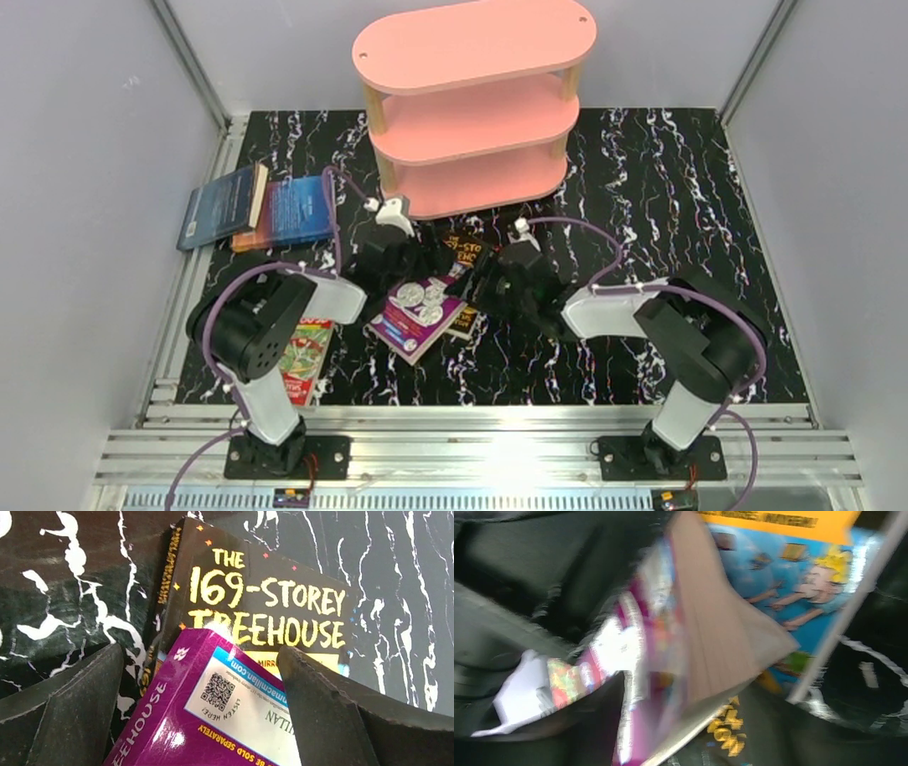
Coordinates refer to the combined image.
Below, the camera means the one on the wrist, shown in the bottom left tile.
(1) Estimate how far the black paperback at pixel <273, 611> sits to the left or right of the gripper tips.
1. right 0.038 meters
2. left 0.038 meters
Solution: 1. right 0.038 meters
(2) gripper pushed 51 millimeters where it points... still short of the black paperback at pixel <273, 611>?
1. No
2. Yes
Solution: 1. No
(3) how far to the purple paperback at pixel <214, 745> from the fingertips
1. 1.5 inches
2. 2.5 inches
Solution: 1. 1.5 inches
